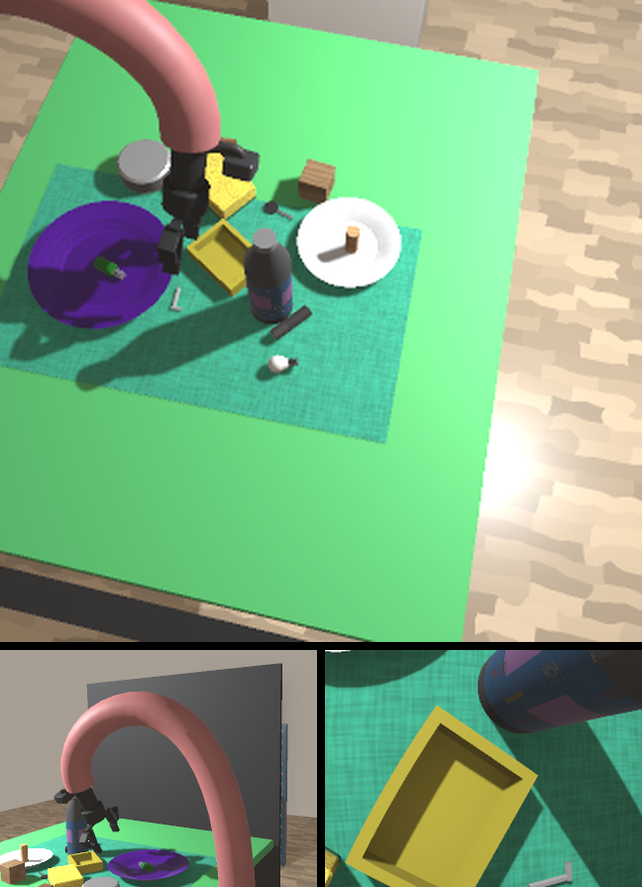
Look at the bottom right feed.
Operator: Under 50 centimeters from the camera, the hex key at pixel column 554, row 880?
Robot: Yes.
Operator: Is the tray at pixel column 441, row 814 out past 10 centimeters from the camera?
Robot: Yes.
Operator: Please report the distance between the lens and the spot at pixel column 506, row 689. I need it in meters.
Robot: Roughly 0.158 meters.
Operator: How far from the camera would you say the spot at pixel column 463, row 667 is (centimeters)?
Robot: Maybe 19.7 centimeters.
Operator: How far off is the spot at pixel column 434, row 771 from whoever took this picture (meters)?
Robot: It's about 0.188 meters away.
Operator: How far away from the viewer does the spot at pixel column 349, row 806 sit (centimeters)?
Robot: Maybe 17.5 centimeters.
